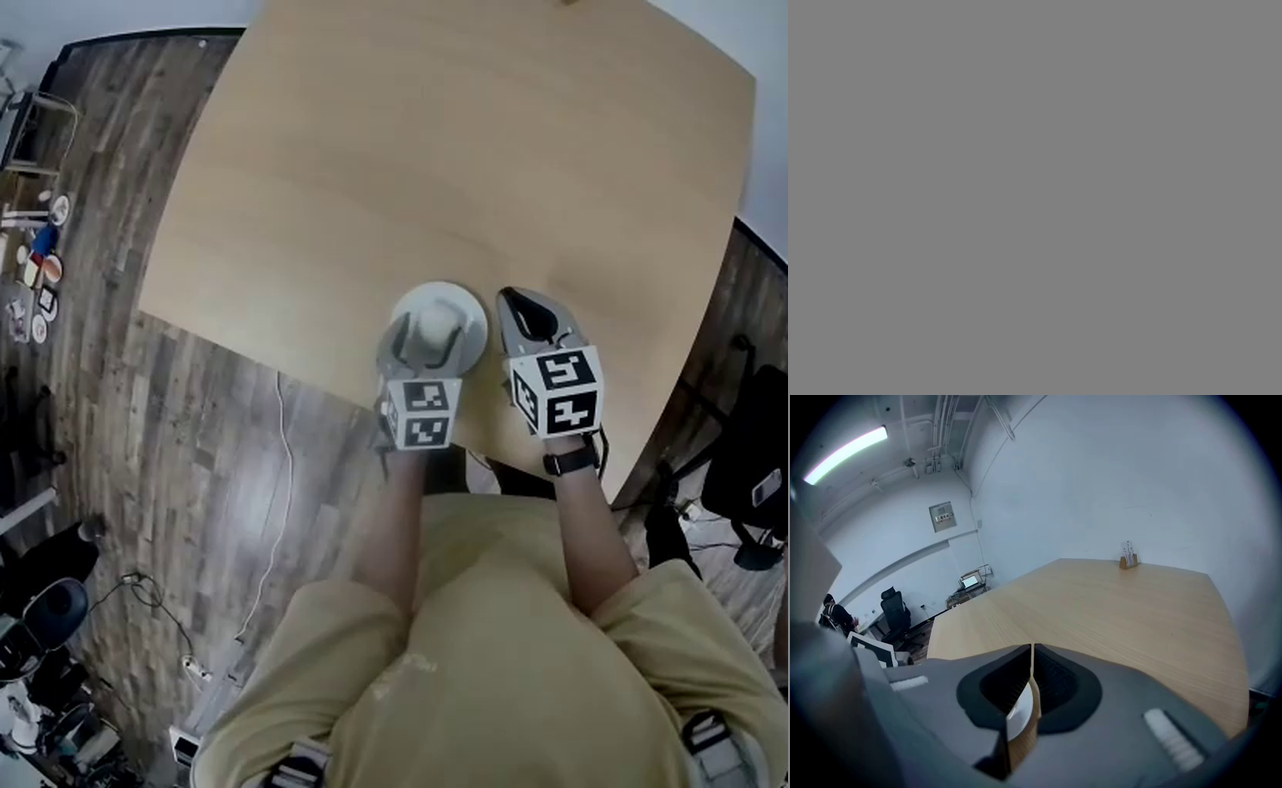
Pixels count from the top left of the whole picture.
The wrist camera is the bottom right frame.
- Tell me: the point at [946, 574] or the small holder at [1127, 559], which is nearer the camera?
- The small holder at [1127, 559]
- Tell me: the point at [1011, 558] or the light wooden table at [1128, 610], which is nearer the camera?
- The light wooden table at [1128, 610]
- Tell me: the point at [1133, 613] or the point at [979, 635], which is nearer the camera?
- The point at [1133, 613]
